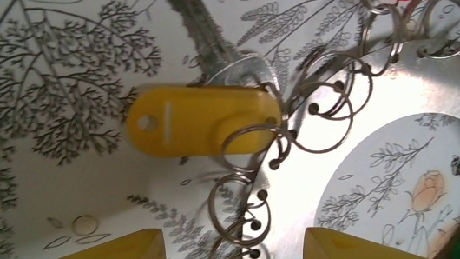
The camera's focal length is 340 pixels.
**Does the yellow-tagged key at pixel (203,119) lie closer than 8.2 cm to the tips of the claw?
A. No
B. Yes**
B. Yes

